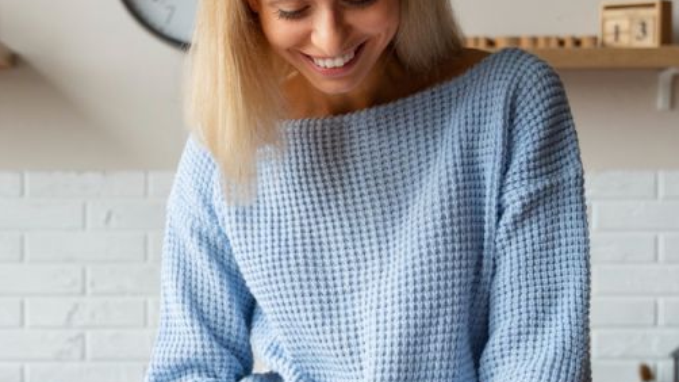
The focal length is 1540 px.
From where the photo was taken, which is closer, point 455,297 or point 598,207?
point 455,297

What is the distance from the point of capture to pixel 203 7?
176cm

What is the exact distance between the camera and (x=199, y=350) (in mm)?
1836

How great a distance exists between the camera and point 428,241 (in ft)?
5.63

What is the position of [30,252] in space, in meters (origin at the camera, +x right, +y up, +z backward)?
(-0.71, -0.14, -3.53)

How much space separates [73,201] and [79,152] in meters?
0.11

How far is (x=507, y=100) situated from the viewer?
174cm

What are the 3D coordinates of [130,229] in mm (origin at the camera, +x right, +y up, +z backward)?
(-481, -89, -3547)

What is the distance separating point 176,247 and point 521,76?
1.54 feet

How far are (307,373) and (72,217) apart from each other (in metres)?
1.83

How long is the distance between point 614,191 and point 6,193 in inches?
55.0

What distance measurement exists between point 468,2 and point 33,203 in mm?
1099

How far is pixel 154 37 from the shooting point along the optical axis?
3.56 m

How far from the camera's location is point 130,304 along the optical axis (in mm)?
3539

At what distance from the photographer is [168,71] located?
356 cm

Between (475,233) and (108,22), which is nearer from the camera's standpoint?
(475,233)

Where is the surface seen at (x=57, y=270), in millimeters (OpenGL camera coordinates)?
(-648, -182, -3534)

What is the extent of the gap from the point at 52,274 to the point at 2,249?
0.13 m

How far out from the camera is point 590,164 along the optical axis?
11.7 feet

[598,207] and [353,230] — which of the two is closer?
[353,230]

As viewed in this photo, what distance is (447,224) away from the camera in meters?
1.72
